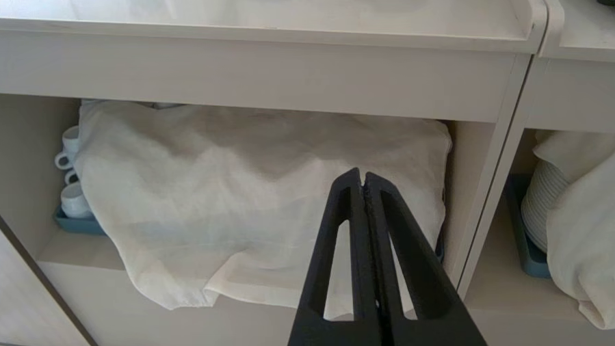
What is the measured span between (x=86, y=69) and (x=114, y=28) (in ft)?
0.261

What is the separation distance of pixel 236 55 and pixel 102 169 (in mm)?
475

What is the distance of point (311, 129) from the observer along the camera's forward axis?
2.725 feet

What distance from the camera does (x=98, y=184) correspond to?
86.3 centimetres

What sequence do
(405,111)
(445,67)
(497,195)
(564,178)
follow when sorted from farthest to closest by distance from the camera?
1. (564,178)
2. (497,195)
3. (405,111)
4. (445,67)

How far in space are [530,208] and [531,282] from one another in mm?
140

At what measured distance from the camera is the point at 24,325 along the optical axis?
3.506 ft

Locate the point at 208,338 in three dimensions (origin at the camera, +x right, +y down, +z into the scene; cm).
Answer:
(-22.1, 37.3, 98.9)

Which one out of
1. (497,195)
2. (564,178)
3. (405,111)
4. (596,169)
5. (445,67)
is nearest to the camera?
(445,67)

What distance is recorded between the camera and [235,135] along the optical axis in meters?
0.819

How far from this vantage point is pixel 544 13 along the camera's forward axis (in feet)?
1.435

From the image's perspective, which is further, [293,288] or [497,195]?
[293,288]

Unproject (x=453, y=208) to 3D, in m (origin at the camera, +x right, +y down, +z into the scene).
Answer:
(0.247, 0.060, 0.744)

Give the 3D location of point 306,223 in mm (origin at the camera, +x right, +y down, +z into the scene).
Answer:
(-2, 89, 783)

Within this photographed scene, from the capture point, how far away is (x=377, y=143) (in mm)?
791

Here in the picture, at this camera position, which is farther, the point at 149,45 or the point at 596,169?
the point at 596,169

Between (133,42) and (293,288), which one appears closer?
(133,42)

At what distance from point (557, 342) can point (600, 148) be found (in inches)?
14.88

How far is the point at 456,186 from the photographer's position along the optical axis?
0.733m

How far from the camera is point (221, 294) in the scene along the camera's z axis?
820 mm

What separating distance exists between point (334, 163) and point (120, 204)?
1.383 feet

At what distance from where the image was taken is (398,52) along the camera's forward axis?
0.487m

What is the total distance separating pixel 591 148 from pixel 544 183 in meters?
0.123
